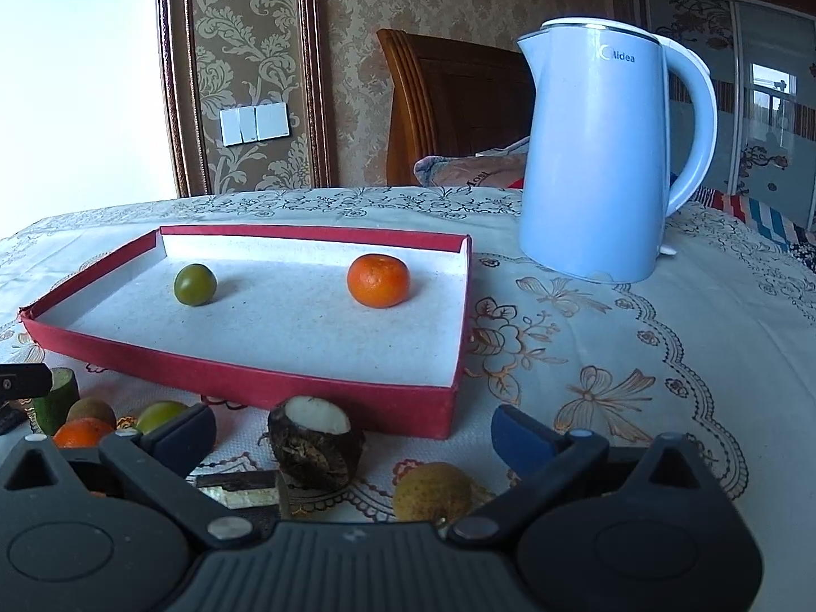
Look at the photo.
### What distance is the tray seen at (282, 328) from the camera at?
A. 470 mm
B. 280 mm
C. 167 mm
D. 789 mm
B

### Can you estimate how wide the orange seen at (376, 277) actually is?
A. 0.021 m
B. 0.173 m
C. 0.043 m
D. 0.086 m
C

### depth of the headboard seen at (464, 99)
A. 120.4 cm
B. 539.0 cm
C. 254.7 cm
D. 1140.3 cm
A

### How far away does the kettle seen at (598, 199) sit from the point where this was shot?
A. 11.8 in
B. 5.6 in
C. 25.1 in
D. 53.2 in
A

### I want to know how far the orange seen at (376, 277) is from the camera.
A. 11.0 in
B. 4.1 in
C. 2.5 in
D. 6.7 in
A

